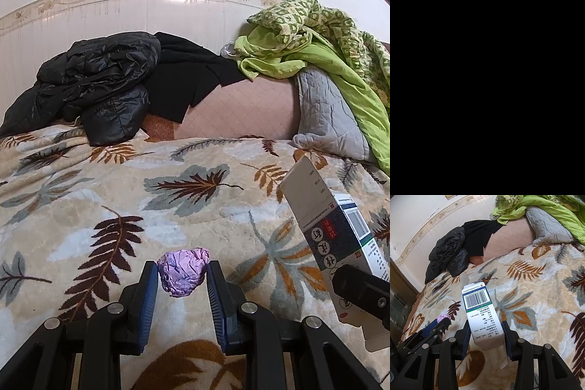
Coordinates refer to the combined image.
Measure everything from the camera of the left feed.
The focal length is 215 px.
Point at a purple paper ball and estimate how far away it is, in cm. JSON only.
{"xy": [182, 272], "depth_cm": 11.1}
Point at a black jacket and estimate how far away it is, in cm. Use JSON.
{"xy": [86, 84], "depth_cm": 41.0}
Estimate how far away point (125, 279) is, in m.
0.199
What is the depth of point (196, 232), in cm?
25.2
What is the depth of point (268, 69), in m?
0.510
